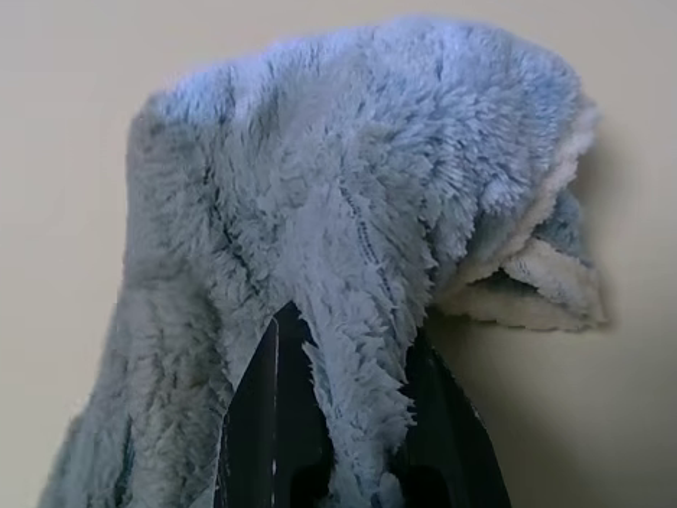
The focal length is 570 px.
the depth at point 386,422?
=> Point 386,422 sits about 8.4 centimetres away.
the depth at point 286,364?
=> Point 286,364 sits about 9.4 centimetres away.
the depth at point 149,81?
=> Point 149,81 sits about 20.0 centimetres away.
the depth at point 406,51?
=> Point 406,51 sits about 12.7 centimetres away.
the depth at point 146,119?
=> Point 146,119 sits about 13.5 centimetres away.
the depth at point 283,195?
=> Point 283,195 sits about 12.2 centimetres away.
